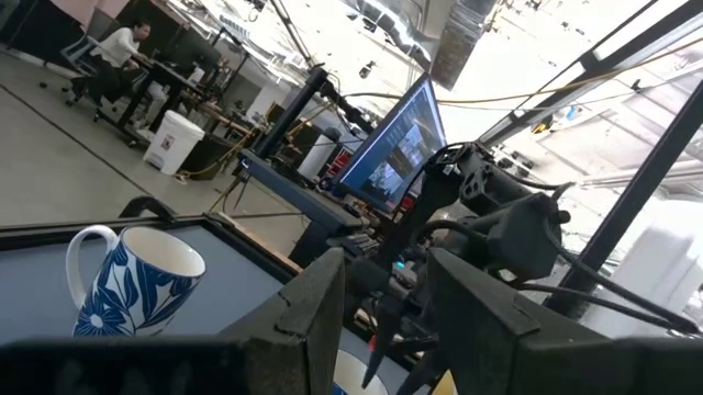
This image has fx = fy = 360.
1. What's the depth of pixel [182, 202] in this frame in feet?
10.6 feet
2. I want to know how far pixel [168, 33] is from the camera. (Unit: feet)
12.9 feet
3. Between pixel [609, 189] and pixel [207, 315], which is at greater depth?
pixel [609, 189]
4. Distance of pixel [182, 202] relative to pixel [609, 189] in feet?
14.5 feet
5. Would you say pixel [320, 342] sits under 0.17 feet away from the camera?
no
